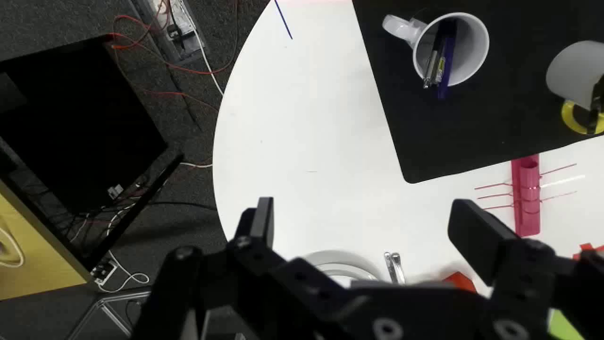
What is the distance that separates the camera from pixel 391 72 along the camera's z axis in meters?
0.517

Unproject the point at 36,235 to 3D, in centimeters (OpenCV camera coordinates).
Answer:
(-69.0, 17.6, 85.6)

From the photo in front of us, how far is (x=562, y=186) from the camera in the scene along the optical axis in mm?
592

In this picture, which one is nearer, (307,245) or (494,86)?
(494,86)

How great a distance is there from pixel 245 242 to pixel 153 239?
6.294 feet

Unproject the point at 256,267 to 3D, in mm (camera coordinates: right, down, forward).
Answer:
(-13, 31, 101)

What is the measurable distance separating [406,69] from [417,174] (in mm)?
202

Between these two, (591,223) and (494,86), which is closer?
(494,86)

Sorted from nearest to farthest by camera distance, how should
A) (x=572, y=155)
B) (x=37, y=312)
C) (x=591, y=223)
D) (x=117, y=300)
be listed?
(x=572, y=155), (x=591, y=223), (x=117, y=300), (x=37, y=312)

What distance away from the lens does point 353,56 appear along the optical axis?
0.511 metres

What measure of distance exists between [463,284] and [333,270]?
28.1 cm

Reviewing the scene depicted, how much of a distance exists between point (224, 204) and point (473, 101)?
0.512 m

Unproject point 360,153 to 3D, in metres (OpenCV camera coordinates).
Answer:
(0.118, -0.030, 0.600)

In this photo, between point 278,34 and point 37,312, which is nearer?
point 278,34

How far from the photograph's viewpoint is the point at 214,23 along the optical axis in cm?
120.1

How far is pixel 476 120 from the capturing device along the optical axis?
1.773ft

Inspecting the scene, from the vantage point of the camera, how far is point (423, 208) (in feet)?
2.132

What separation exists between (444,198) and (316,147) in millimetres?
272

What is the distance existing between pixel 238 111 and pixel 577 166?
60.8cm

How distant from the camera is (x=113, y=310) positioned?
2181 mm

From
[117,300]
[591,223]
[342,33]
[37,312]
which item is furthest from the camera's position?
[37,312]

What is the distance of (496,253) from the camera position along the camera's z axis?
0.122 metres

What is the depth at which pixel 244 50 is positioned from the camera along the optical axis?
0.524 meters
